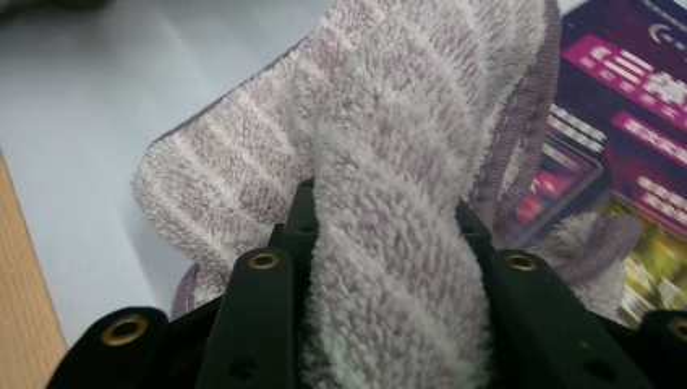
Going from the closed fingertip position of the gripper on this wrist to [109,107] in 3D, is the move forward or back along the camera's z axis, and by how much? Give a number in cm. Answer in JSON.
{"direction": "forward", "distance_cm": 4.0}

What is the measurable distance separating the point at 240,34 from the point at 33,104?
0.10 metres

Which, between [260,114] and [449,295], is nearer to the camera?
[449,295]

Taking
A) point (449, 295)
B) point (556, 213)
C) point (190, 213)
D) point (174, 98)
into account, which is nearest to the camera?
point (449, 295)

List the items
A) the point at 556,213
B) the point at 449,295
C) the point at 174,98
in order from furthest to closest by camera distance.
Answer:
the point at 174,98
the point at 556,213
the point at 449,295

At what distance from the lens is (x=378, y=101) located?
0.08 metres

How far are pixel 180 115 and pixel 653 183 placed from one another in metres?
0.19

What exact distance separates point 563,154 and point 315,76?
10.2 centimetres

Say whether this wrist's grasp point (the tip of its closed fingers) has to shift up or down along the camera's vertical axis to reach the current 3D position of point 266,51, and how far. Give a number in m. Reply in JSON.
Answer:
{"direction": "up", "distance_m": 0.078}

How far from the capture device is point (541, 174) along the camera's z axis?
132mm

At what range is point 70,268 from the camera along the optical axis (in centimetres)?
11.7

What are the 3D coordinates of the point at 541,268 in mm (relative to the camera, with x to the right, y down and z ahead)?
(39, 15, 69)

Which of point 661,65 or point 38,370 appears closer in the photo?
point 38,370

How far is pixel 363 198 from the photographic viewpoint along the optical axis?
0.224 ft

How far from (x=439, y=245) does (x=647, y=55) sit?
177 millimetres

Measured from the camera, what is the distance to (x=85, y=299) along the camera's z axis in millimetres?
112

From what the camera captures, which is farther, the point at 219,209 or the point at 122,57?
the point at 122,57

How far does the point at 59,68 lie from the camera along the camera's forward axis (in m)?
0.16

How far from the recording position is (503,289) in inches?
2.46

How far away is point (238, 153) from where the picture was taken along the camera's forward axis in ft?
0.32

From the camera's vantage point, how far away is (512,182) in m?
0.11

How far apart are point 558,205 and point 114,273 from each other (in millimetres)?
154

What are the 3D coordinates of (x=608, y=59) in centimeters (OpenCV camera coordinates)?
(12.4, -6.3, 16.3)

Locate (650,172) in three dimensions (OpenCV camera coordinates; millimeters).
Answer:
(118, -8, 134)

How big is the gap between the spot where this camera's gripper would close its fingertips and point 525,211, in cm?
5.0

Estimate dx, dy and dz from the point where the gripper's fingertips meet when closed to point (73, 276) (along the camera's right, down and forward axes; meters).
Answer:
(-0.098, 0.021, 0.003)
